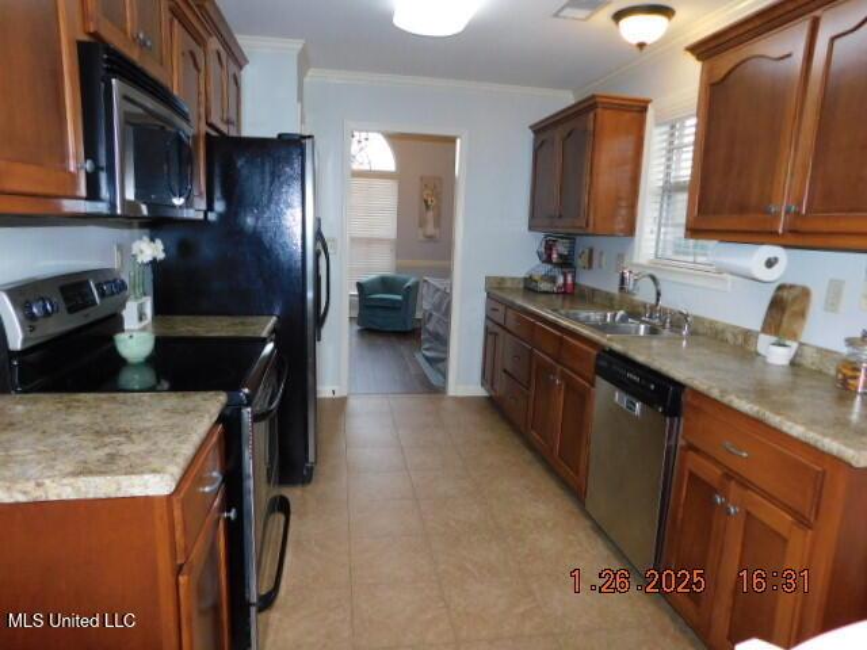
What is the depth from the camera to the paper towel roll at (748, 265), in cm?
225.8
